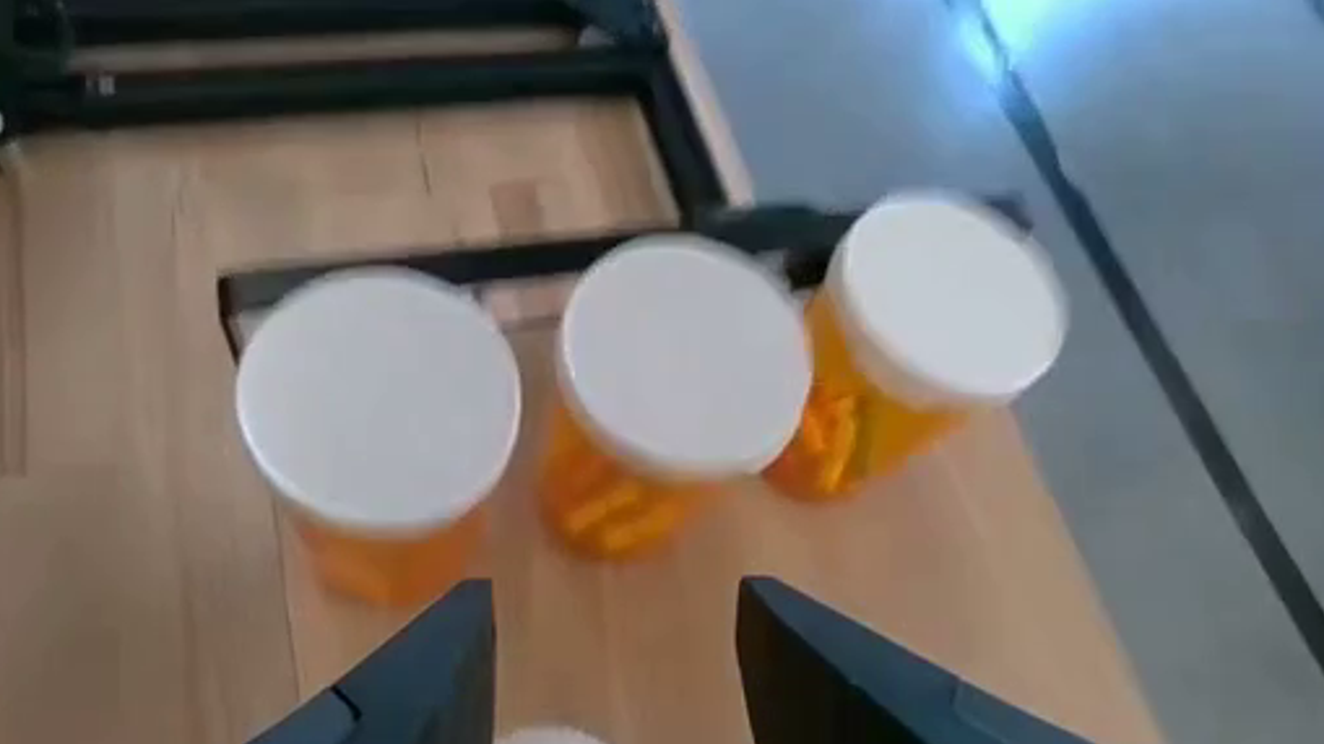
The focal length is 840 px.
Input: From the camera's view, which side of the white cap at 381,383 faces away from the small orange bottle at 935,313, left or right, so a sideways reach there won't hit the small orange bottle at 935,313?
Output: left
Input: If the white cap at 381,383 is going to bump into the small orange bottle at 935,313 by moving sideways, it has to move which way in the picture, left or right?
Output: right
